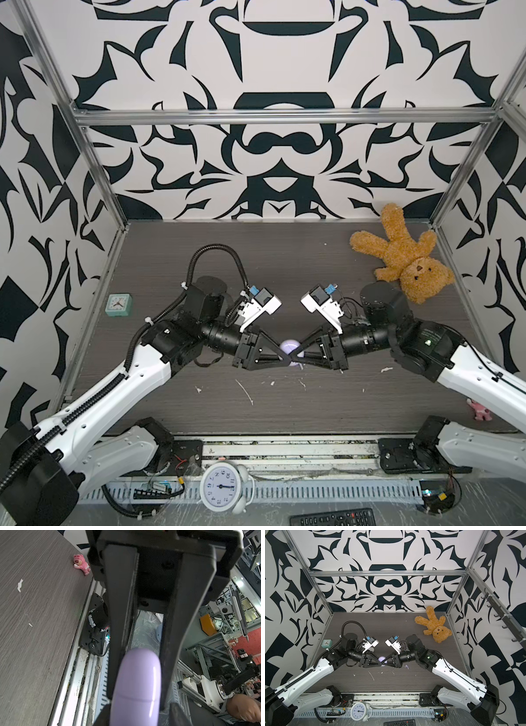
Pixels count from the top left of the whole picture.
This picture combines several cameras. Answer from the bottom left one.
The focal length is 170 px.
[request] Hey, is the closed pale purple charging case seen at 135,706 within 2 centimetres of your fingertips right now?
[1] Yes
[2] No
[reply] 2
